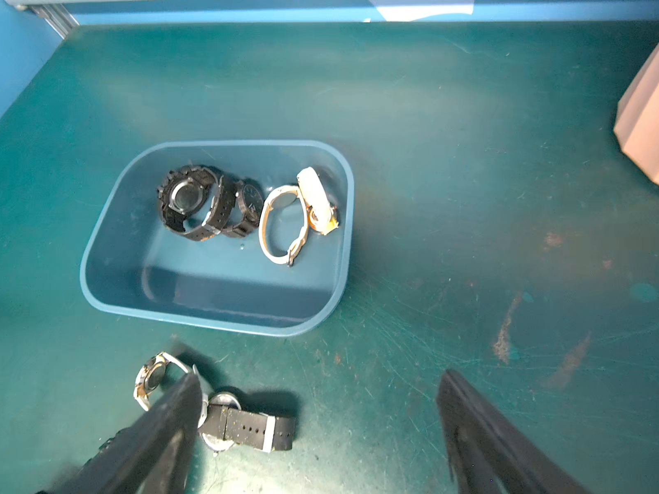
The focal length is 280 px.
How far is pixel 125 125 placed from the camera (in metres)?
0.397

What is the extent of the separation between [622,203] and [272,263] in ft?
1.120

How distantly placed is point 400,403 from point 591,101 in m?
0.369

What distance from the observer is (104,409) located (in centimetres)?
25.6

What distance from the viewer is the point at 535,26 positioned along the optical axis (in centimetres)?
37.6

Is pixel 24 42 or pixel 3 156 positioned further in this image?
pixel 24 42

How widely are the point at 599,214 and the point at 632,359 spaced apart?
121 millimetres

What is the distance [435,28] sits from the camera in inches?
15.63

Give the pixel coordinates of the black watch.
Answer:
(185, 199)

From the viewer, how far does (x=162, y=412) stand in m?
0.074

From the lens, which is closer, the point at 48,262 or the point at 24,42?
the point at 48,262

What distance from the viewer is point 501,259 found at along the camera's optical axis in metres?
0.272

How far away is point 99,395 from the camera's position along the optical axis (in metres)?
0.261

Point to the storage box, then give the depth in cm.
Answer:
(225, 294), 28.3 cm

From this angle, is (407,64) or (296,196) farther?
(407,64)

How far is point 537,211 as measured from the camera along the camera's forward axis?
28.5 cm

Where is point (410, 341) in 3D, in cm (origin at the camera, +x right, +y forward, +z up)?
(7.1, 25.4, -7.7)

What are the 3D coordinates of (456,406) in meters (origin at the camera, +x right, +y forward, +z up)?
(0.039, 0.089, -0.045)

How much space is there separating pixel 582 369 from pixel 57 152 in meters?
0.676
